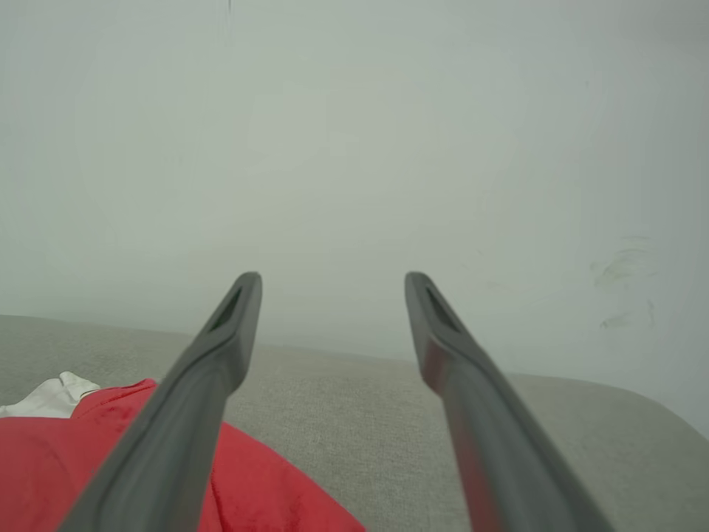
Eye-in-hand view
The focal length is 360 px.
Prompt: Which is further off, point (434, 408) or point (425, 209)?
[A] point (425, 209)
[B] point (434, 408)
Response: [A] point (425, 209)

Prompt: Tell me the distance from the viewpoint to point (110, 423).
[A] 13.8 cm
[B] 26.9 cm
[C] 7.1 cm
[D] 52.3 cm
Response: [B] 26.9 cm

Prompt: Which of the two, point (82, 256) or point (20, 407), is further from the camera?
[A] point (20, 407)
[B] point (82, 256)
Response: [B] point (82, 256)

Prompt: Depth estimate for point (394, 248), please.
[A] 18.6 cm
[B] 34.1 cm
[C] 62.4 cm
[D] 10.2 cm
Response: [C] 62.4 cm

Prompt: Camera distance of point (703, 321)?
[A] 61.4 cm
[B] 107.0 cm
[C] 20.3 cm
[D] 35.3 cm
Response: [A] 61.4 cm

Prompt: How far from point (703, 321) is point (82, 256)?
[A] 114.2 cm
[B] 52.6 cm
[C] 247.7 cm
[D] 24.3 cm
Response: [A] 114.2 cm

